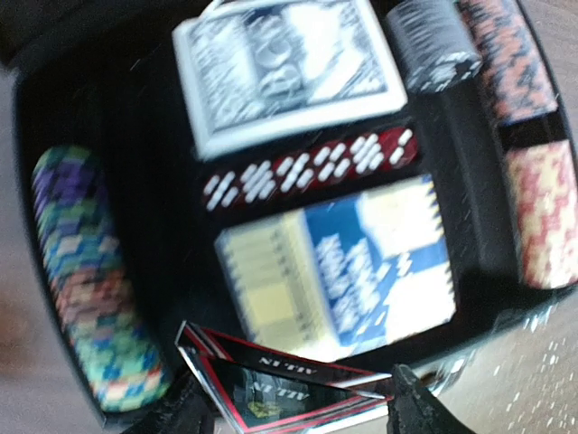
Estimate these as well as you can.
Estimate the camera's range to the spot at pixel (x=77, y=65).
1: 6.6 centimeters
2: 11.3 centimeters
2
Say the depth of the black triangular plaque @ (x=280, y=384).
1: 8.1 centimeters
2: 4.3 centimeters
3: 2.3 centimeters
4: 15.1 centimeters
1
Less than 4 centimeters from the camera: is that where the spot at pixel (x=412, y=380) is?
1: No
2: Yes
1
